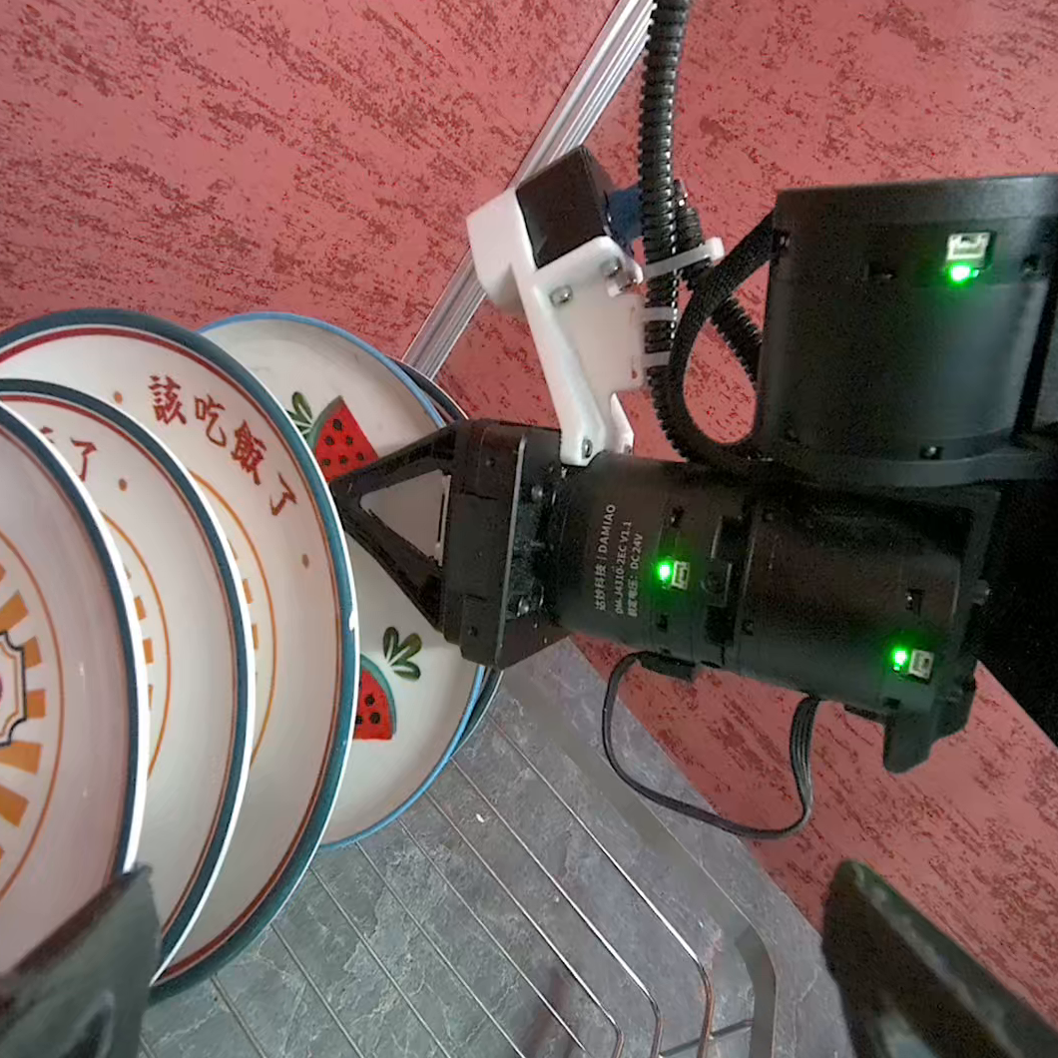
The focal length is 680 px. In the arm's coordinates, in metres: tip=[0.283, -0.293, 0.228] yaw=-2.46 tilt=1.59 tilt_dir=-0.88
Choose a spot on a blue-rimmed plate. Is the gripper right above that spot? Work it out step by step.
Blue-rimmed plate: at (311, 381)
Where the gripper would land: below the picture
Gap right in the picture: about -0.065 m
Gap up in the picture: about 0.211 m
Picture right, in the arm's axes = (cos(yaw), sin(yaw)) = (cos(-2.46), sin(-2.46)) = (-0.777, -0.630)
Picture up, in the arm's axes = (-sin(yaw), cos(yaw)) = (0.630, -0.777)
Move = gap right * picture right + gap up * picture up = -0.065 * (-0.777, -0.630) + 0.211 * (0.630, -0.777) = (0.183, -0.123) m
Goal = tip + move = (0.283, -0.293) + (0.183, -0.123) = (0.466, -0.416) m
Length of the move = sqrt(0.183^2 + (-0.123)^2) = 0.220 m
Lined up (within 0.02 m)? 0.220 >= 0.02, so no
